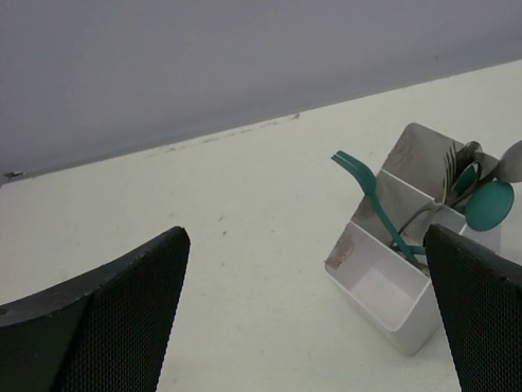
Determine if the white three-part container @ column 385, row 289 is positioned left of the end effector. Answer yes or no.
No

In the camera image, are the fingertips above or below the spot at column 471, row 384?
Above

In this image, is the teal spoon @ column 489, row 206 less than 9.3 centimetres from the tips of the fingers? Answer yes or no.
No

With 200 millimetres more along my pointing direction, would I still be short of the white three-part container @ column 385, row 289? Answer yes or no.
No

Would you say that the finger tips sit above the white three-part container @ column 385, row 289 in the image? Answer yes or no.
Yes

